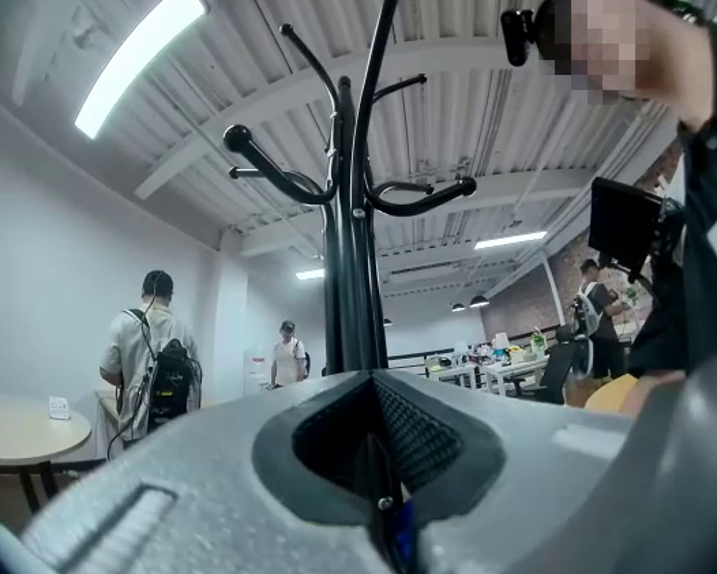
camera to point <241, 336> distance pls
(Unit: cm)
about 277.8 cm
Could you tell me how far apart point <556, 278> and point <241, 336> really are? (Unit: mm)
about 5761 mm
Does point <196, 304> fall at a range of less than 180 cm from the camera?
no
